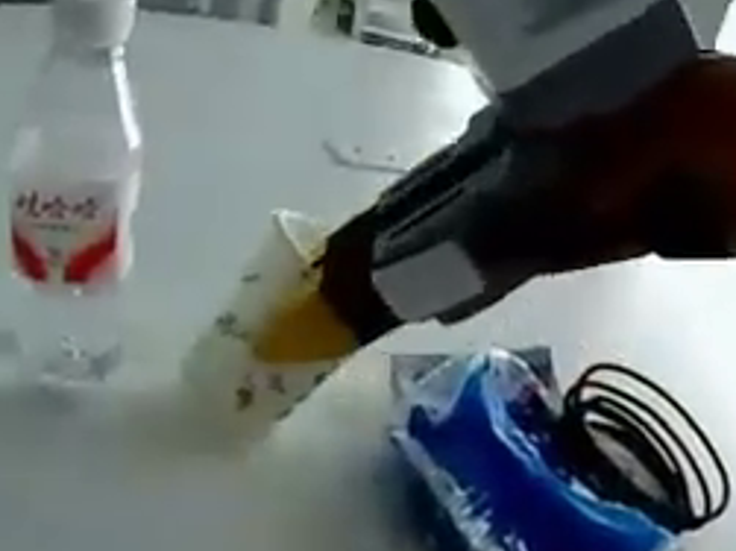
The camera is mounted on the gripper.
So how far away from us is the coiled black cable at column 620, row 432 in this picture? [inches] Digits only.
13.4
